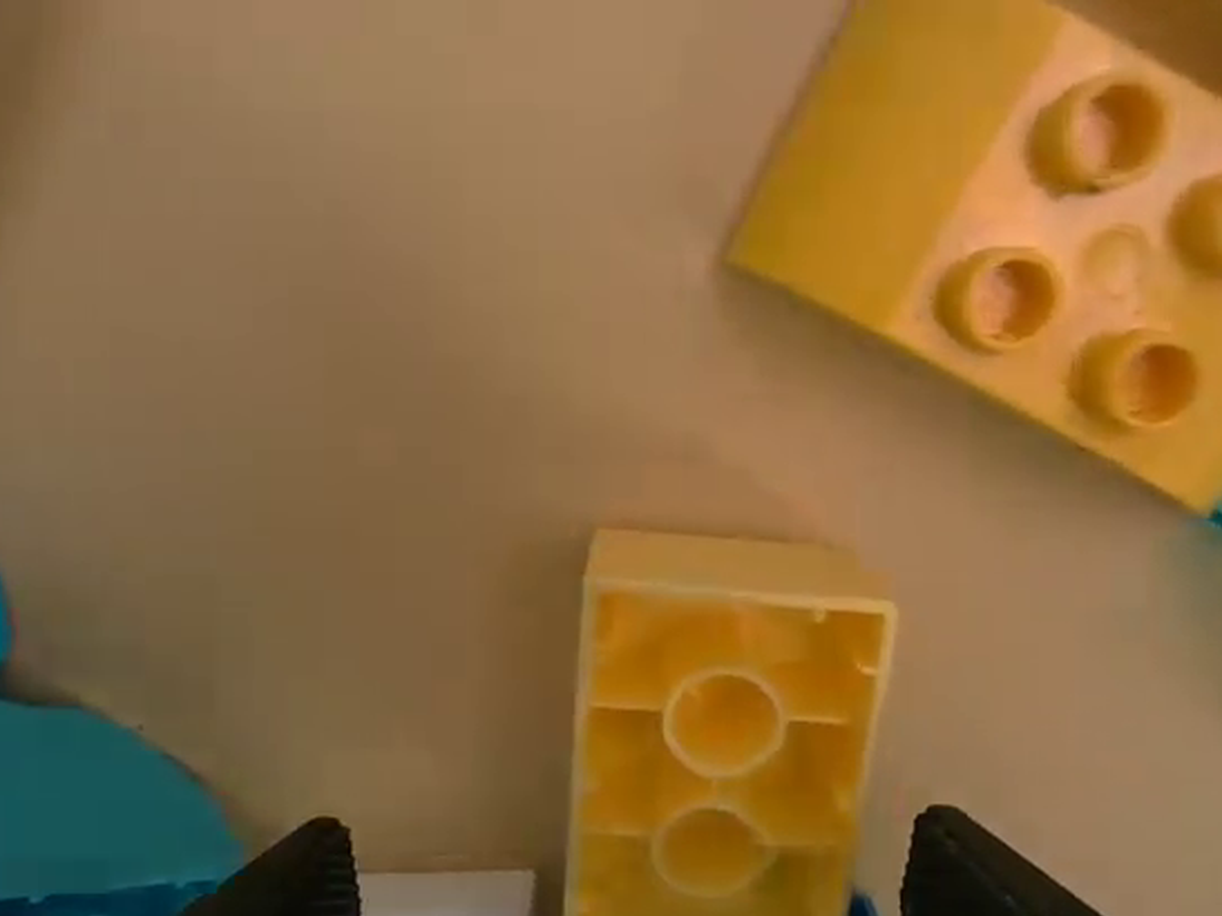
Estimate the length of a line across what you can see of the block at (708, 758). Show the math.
Actual span ≈ 3.3 cm
Edges: (574, 748), (866, 770)
Span in the image = √((866 - 574)² + (770 - 748)²) = 293 px
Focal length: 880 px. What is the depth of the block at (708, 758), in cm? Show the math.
Depth = focal length × actual span / span in the image = 880 × 3.3 / 293 = 9.9 cm
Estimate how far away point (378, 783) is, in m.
0.126
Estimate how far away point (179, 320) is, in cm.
10.7
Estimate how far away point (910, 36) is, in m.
0.083
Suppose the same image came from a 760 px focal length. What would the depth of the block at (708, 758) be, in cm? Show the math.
Depth = focal length × actual span / span in the image = 760 × 3.3 / 293 = 8.6 cm
